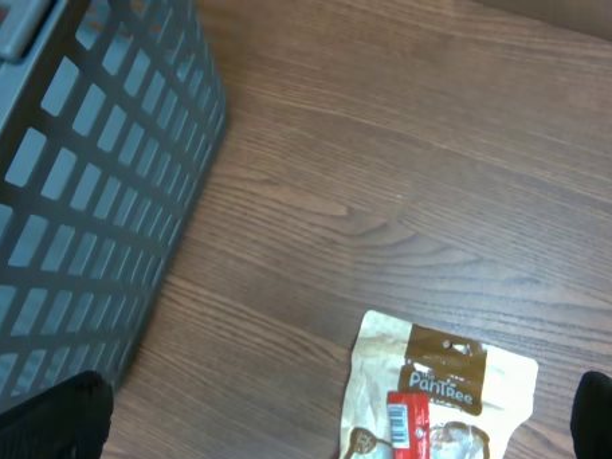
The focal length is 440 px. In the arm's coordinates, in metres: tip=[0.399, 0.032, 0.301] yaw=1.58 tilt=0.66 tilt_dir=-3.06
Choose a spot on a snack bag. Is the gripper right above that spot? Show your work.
Snack bag: at (438, 395)
Where the gripper would land: (350, 349)
Gap right in the image ≈ 0.072 m
Gap up in the image ≈ -0.035 m
Image right, in the arm's axes = (cos(yaw), sin(yaw)) = (cos(1.58), sin(1.58)) = (-0.009, 1.000)
Image up, in the arm's axes = (-sin(yaw), cos(yaw)) = (-1.000, -0.009)
Move = gap right × image right + gap up × image up = 0.072 × (-0.009, 1.000) + (-0.035) × (-1.000, -0.009) = (0.034, 0.072) m
New position = tip + move = (0.399, 0.032) + (0.034, 0.072) = (0.433, 0.104) m
Length of the move = √(0.034² + 0.072²) = 0.080 m
Lined up (within 0.02 m)? 0.080 ≥ 0.02, so no
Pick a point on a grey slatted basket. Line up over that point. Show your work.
Grey slatted basket: at (44, 227)
Where the gripper would land: (350, 349)
Gap right in the image ≈ -0.150 m
Gap up in the image ≈ 0.063 m
Image right, in the arm's axes = (cos(yaw), sin(yaw)) = (cos(1.58), sin(1.58)) = (-0.009, 1.000)
Image up, in the arm's axes = (-sin(yaw), cos(yaw)) = (-1.000, -0.009)
Move = gap right × image right + gap up × image up = -0.150 × (-0.009, 1.000) + 0.063 × (-1.000, -0.009) = (-0.062, -0.151) m
New position = tip + move = (0.399, 0.032) + (-0.062, -0.151) = (0.337, -0.119) m
Length of the move = √((-0.062)² + (-0.151)²) = 0.163 m
Lined up before the move (within 0.02 m)? 0.163 ≥ 0.02, so no
